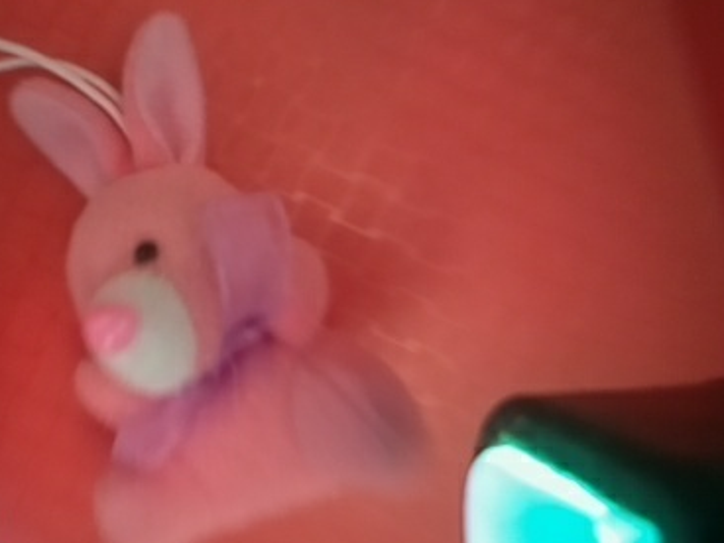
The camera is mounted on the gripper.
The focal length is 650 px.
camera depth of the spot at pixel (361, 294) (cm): 12.9
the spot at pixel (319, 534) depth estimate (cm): 13.1
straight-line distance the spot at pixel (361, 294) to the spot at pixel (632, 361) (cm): 6.0
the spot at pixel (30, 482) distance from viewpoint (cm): 11.6
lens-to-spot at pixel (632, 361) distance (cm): 14.4
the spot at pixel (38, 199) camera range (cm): 11.2
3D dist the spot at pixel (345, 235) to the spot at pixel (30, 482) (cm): 7.8
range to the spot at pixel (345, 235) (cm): 12.8
